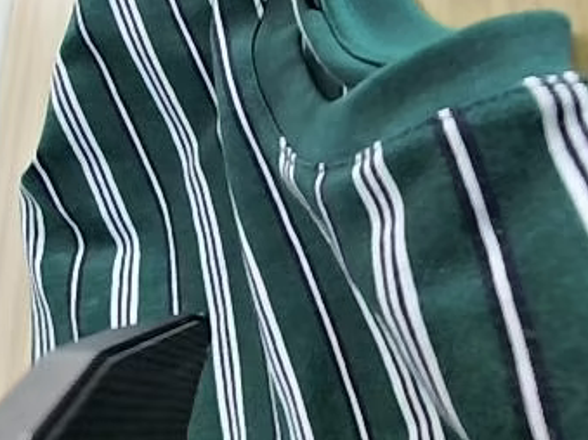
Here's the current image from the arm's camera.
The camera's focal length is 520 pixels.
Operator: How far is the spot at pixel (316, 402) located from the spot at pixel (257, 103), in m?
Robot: Roughly 0.092 m in a straight line.
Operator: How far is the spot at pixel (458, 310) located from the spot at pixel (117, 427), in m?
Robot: Roughly 0.051 m in a straight line.
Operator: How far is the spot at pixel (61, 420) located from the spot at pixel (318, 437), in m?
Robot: Roughly 0.077 m in a straight line.
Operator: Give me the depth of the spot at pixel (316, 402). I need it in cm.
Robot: Approximately 13.0 cm.
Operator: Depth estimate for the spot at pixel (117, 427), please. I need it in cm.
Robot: Approximately 7.4 cm.
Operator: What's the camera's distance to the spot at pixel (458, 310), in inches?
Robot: Roughly 3.0 in from the viewpoint.
